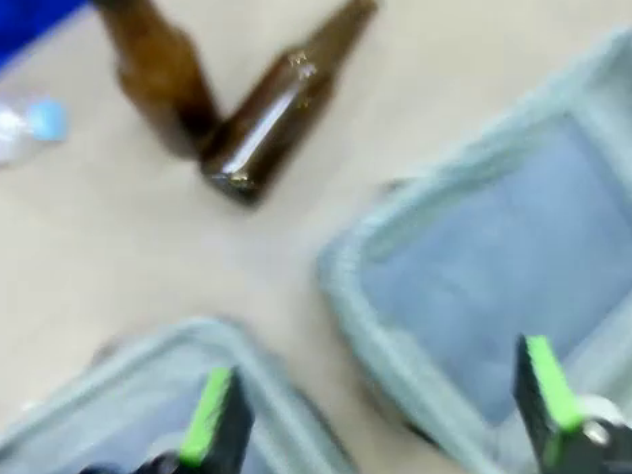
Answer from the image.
Question: Let me know the depth of the brown bottles at (212, 107). No need to be exact. Tell me briefly.
Answer: Relative to the camera, the brown bottles at (212, 107) sits at a depth of 33 centimetres.

Question: Compared with pixel (436, 457), is pixel (393, 203) farther from the camera?
Answer: No.

Question: is pixel (245, 237) closer than 74 centimetres to the camera
Answer: Yes.

Question: How far does the camera sit from pixel (226, 430)? No need to be exact. Tell me briefly.
Answer: Relative to the camera, pixel (226, 430) sits at a depth of 12 centimetres.

Question: Estimate the true distance between the brown bottles at (212, 107) and pixel (147, 365). No need to be exact. Tell me briefly.
Answer: Measured in 3D, the distance from the brown bottles at (212, 107) to pixel (147, 365) is 19 centimetres.

Question: Estimate the distance that separates pixel (226, 430) and pixel (245, 237). No need to be exact. Tell me briefly.
Answer: Measured point to point, pixel (226, 430) and pixel (245, 237) are 25 centimetres apart.

Question: How far into the scene is pixel (147, 365), counting from the camera? No need to be exact. Tell me briefly.
Answer: The range from the camera to pixel (147, 365) is 33 centimetres.

